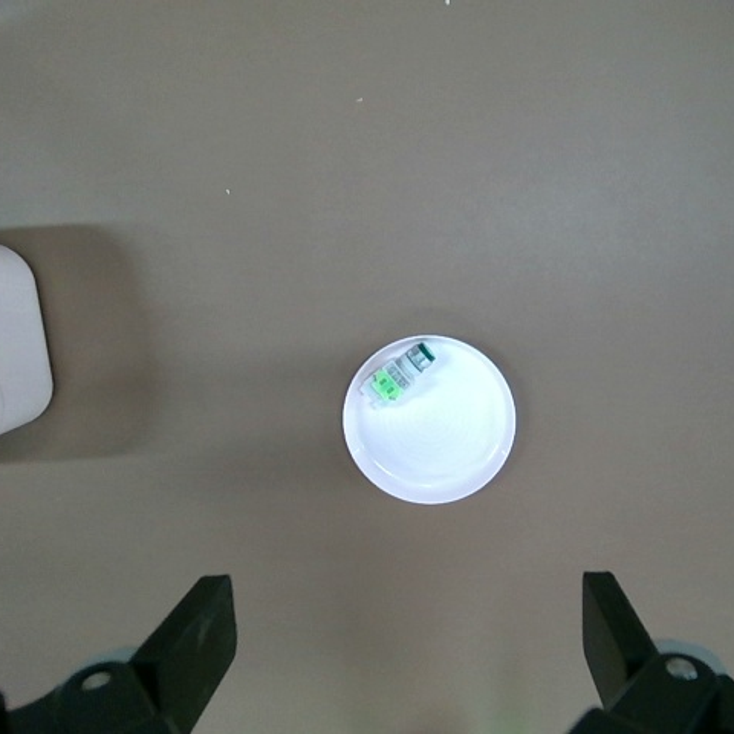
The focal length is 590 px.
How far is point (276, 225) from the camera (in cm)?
62.5
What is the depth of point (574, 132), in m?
0.601
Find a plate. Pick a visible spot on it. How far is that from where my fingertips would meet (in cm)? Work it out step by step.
Where the fingertips would meet: at (407, 584), depth ~ 16.4 cm
Plate: at (431, 447), depth ~ 65.1 cm
Ahead = object depth - fingertip depth = 65.1 - 16.4 = 48.7 cm
Right of the fingertips ~ -0.5 cm
Down from the fingertips ~ 2.6 cm
Total distance = sqrt(ahead**2 + right**2 + down**2) = sqrt(48.7**2 + (-0.5)**2 + 2.6**2) = 48.8 cm
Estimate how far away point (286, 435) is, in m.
0.659
